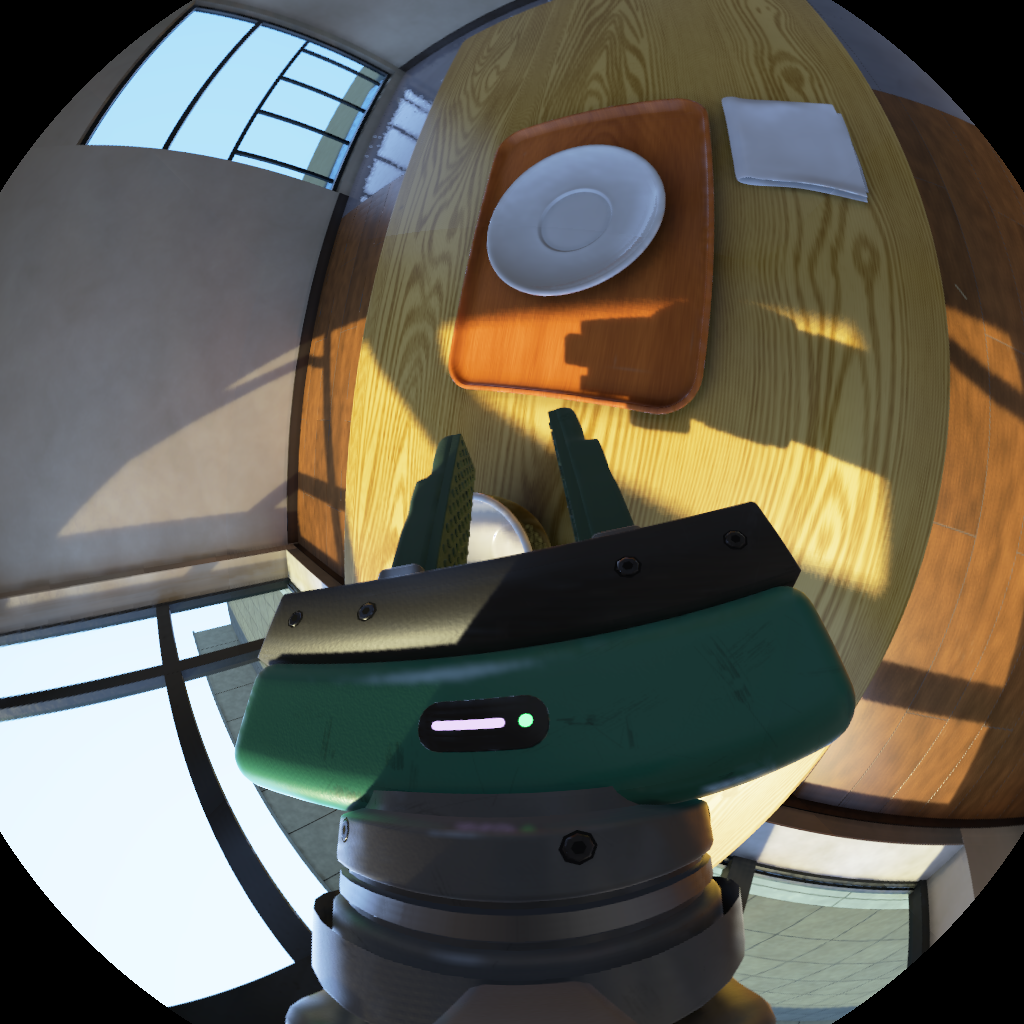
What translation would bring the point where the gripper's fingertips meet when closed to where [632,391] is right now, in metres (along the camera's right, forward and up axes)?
(0.083, 0.079, 0.053)

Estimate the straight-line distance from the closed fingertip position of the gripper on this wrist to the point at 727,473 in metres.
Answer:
0.15

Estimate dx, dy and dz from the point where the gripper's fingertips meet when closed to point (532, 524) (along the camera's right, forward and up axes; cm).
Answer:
(1.5, 9.4, -3.8)

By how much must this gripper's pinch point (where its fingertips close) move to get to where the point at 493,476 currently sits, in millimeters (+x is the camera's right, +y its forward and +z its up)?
(-15, 163, 1)

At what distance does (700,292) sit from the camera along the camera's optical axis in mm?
188

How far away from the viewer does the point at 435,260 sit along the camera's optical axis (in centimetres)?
33.2

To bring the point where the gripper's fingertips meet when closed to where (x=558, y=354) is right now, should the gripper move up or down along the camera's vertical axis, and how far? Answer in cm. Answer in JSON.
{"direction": "up", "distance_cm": 9.1}

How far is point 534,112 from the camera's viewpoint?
9.03 inches

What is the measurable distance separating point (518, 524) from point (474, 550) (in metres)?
0.09

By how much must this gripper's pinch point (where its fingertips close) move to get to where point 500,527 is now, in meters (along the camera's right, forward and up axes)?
(-0.009, 0.154, -0.042)

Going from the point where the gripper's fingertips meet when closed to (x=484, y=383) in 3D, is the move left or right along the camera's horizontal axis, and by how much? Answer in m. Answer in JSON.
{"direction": "left", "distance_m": 0.023}

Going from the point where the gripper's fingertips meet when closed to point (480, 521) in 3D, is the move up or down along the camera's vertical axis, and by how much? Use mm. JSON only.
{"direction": "down", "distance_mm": 37}

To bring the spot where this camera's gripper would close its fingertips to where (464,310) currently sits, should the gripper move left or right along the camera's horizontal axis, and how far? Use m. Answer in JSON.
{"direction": "left", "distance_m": 0.044}

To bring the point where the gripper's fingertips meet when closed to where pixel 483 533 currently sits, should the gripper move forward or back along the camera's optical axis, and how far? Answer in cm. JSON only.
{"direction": "forward", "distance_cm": 15.8}

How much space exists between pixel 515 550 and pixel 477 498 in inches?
2.88

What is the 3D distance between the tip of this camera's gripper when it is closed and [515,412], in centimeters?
15.2

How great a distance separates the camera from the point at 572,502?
96 millimetres

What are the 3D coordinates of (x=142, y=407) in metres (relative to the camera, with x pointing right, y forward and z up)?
(-2.228, 1.313, 0.630)

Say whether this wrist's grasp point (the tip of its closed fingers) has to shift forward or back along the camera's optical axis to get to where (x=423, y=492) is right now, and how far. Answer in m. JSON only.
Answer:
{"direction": "back", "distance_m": 0.032}

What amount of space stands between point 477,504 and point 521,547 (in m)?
0.05
